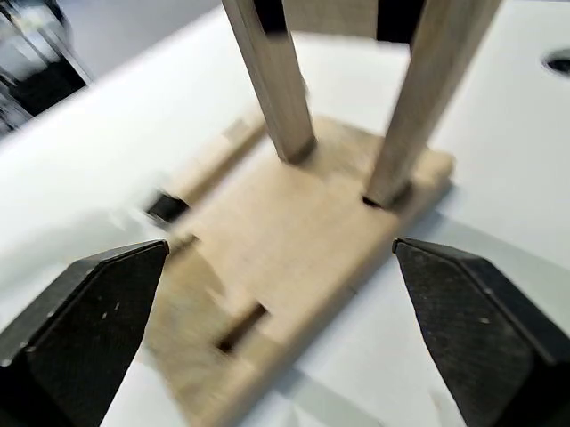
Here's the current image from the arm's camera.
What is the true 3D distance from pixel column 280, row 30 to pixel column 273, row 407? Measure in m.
Approximately 0.211 m.

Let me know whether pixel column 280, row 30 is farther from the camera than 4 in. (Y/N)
Y.

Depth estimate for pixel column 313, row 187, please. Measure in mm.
Approximately 226 mm.

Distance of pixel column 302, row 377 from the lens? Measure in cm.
Approximately 16.4 cm.

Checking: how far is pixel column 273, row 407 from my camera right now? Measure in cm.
Approximately 15.8 cm.

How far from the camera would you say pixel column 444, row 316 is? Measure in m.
Approximately 0.071 m.

